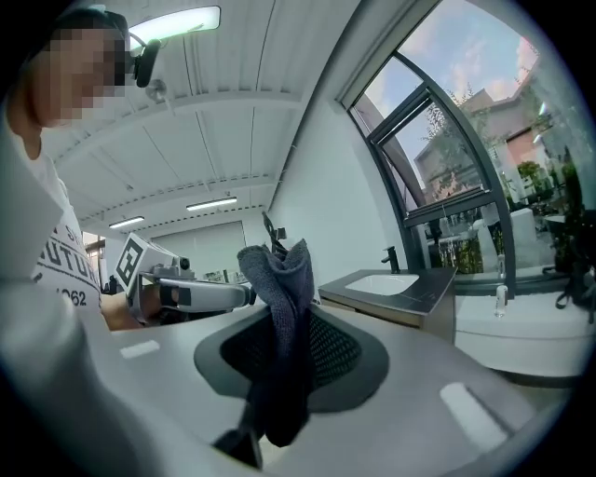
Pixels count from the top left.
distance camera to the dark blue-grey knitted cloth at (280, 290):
9.1 cm
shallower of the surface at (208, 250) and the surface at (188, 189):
the surface at (188, 189)
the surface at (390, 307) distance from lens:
49.3 cm
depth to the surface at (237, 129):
167.8 cm
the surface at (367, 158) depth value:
113.8 cm
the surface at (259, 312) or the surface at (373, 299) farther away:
the surface at (373, 299)
